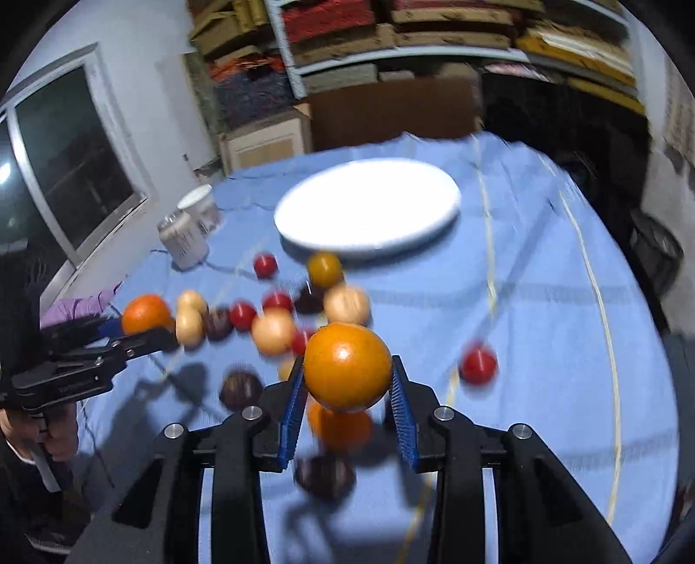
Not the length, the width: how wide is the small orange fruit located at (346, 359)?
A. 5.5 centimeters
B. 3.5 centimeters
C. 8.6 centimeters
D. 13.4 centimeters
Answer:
B
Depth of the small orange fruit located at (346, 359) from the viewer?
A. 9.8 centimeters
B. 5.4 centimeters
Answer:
A
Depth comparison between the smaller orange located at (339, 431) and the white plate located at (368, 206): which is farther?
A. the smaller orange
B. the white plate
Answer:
B
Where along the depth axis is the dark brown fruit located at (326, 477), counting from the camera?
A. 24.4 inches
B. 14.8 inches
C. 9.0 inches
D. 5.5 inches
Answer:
D
